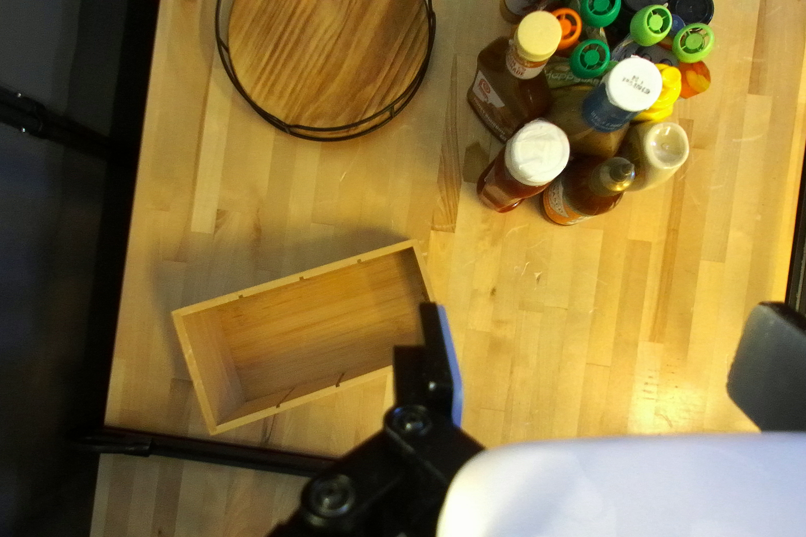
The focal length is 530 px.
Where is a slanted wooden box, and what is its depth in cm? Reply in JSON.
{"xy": [286, 340], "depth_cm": 61.4}
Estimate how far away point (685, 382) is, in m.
0.606
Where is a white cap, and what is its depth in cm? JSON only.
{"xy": [537, 146], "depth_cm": 46.5}
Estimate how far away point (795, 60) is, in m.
0.603
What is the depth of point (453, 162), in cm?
61.6
